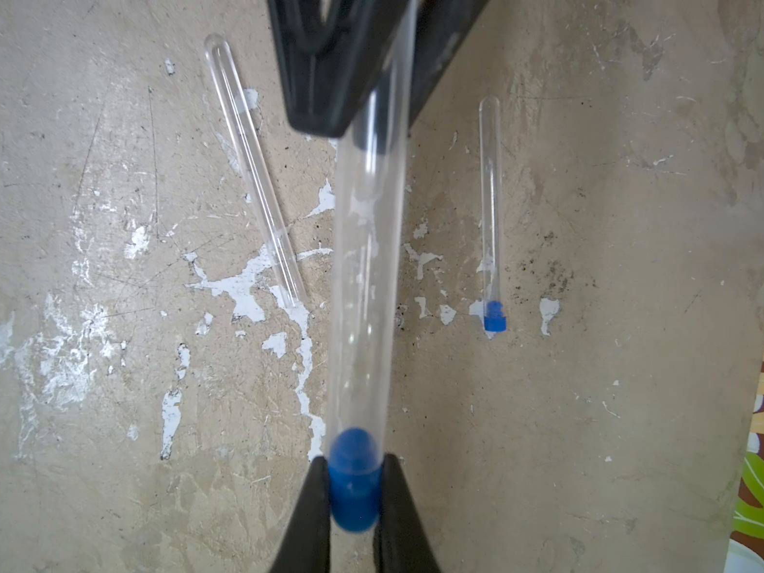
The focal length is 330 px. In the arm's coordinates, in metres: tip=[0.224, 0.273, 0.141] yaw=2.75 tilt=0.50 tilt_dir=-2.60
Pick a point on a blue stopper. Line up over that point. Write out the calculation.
Blue stopper: at (355, 455)
Where the gripper would land: (350, 476)
Error right in the image ~ -0.003 m
Error up in the image ~ 0.014 m
Image right, in the arm's axes = (cos(yaw), sin(yaw)) = (cos(2.75), sin(2.75)) = (-0.924, 0.382)
Image up, in the arm's axes = (-sin(yaw), cos(yaw)) = (-0.382, -0.924)
Move = error right * image right + error up * image up = -0.003 * (-0.924, 0.382) + 0.014 * (-0.382, -0.924) = (-0.003, -0.014) m
New position = tip + move = (0.224, 0.273) + (-0.003, -0.014) = (0.221, 0.259) m
Distance to move = sqrt((-0.003)**2 + (-0.014)**2) = 0.014 m
Lined up before the move (within 0.02 m)? 0.014 < 0.02, so yes
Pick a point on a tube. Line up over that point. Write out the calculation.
Tube: at (242, 132)
Where the gripper would land: (350, 476)
Error right in the image ~ -0.029 m
Error up in the image ~ 0.132 m
Image right, in the arm's axes = (cos(yaw), sin(yaw)) = (cos(2.75), sin(2.75)) = (-0.924, 0.382)
Image up, in the arm's axes = (-sin(yaw), cos(yaw)) = (-0.382, -0.924)
Move = error right * image right + error up * image up = -0.029 * (-0.924, 0.382) + 0.132 * (-0.382, -0.924) = (-0.024, -0.133) m
New position = tip + move = (0.224, 0.273) + (-0.024, -0.133) = (0.200, 0.140) m
Distance to move = sqrt((-0.024)**2 + (-0.133)**2) = 0.135 m
Lined up before the move (within 0.02 m)? 0.135 >= 0.02, so no
